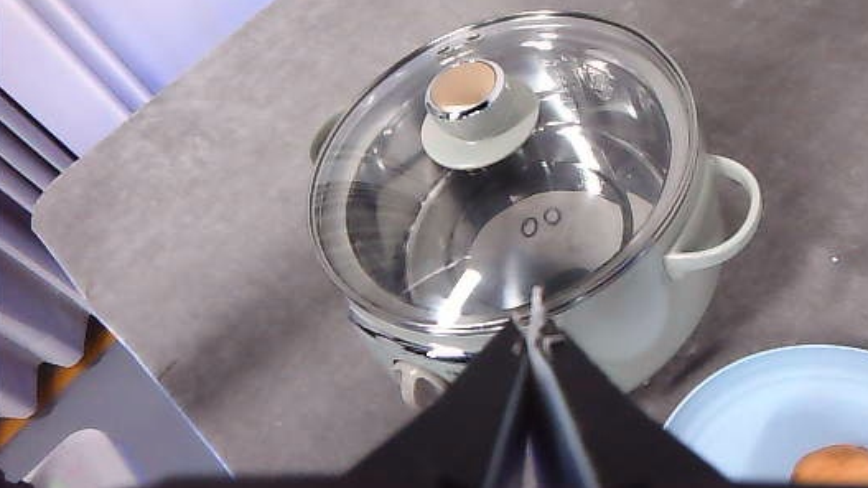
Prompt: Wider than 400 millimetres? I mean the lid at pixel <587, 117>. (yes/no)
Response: no

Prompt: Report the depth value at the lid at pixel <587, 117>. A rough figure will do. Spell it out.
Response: five hundred nine millimetres

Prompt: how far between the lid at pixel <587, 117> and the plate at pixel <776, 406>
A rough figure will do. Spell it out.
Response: two hundred eighteen millimetres

